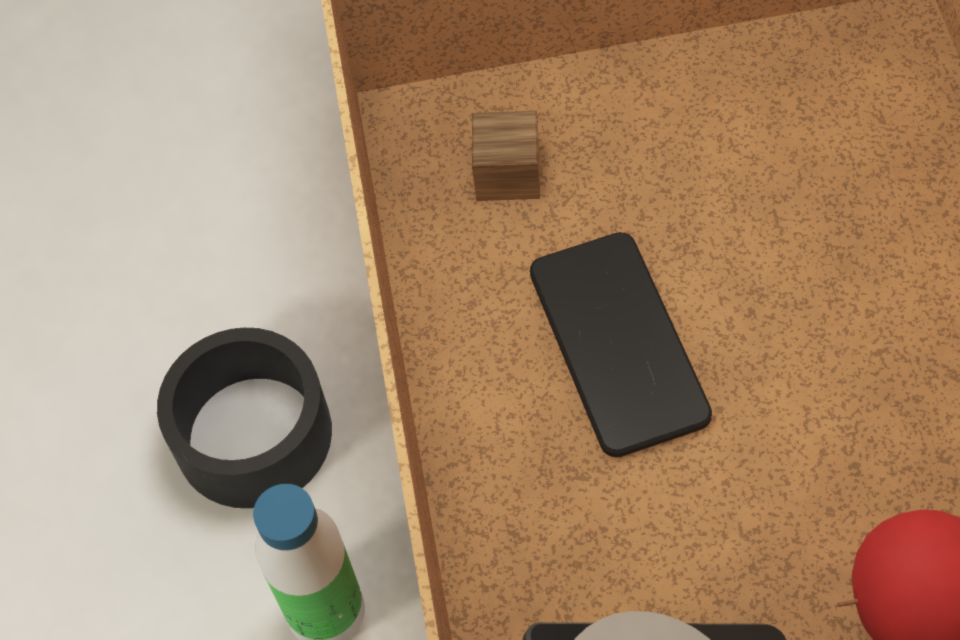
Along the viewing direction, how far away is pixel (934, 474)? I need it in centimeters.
96.1
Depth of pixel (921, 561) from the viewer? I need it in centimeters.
85.2
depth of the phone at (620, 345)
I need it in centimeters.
100.6
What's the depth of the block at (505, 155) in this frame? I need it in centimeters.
104.0
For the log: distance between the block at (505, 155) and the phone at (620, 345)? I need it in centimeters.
13.9
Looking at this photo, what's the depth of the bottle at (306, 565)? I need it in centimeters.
84.4
